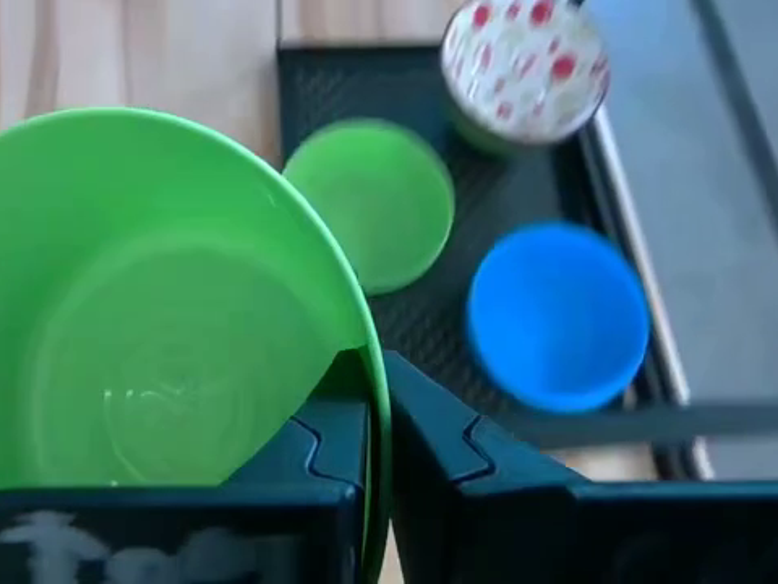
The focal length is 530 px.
The bright green round mini bowl at pixel <99, 313>, compared to the black tray at pixel <352, 81>, appears on the left side in the image.
Vertical direction in the photo, the bright green round mini bowl at pixel <99, 313> to the black tray at pixel <352, 81>: up.
Compared with the plain bright blue mini bowl at pixel <556, 317>, the bright green round mini bowl at pixel <99, 313> sits to the left in the photo.
For the plain bright blue mini bowl at pixel <556, 317> versus the black tray at pixel <352, 81> in the camera frame, the vertical direction is down.
the depth move for the plain bright blue mini bowl at pixel <556, 317> to reach the bright green round mini bowl at pixel <99, 313>, relative to the camera, is closer
Camera depth of the bright green round mini bowl at pixel <99, 313> relative to the black tray at pixel <352, 81>: closer.
